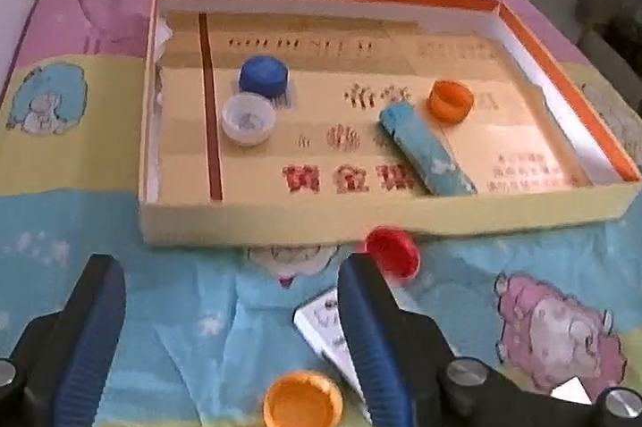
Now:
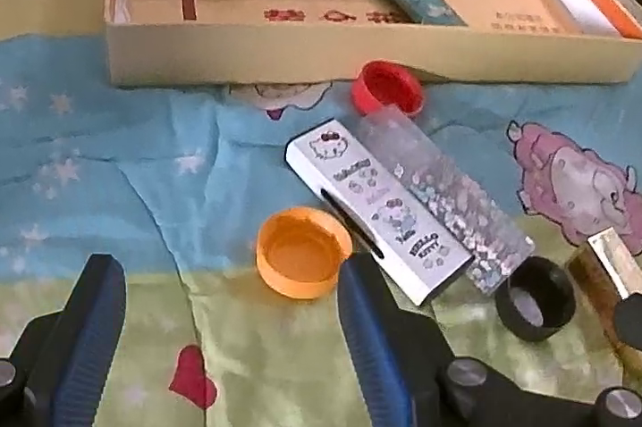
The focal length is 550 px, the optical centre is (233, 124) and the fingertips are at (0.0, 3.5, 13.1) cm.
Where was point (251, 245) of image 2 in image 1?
[260, 399]
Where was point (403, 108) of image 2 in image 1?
[400, 273]
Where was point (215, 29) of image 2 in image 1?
[238, 207]
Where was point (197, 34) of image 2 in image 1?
[221, 213]
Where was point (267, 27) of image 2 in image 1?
[284, 201]
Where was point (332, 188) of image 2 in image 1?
[330, 352]
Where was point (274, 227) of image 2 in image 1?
[280, 387]
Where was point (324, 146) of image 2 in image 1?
[326, 313]
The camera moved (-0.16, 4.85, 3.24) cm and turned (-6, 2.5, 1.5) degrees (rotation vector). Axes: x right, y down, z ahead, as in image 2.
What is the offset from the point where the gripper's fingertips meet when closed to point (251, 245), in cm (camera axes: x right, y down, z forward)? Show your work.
Same point in image 1: (260, 399)
Lens distortion: too large to triangulate
Depth by eye ≈ 17.9 cm
Right of the camera = (x − centre x) × depth ÷ focal length = (251 − 233) × 17.9 ÷ 550 = 0.6 cm
Down from the camera = (y − centre y) × depth ÷ focal length = (245 − 124) × 17.9 ÷ 550 = 3.9 cm
From the fingertips = (right, down, depth) − fingertips = (0.6, 3.9, 17.9) − (0.0, 3.5, 13.1) = (0.6, 0.4, 4.8) cm
If I closed now, would that point be between the fingertips? no
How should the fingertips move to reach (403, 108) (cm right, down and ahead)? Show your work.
Same point in image 1: (400, 273)
Lens distortion: too large to triangulate
Depth by eye ≈ 23.0 cm
Right of the camera ≈ 7.3 cm
Down from the camera ≈ -0.7 cm
From the fingertips = (right, down, depth) − fingertips = (7.3, -0.7, 23.0) − (0.0, 3.5, 13.1) = (7.3, -4.2, 9.9) cm
If I closed now, would that point be between the fingertips? no
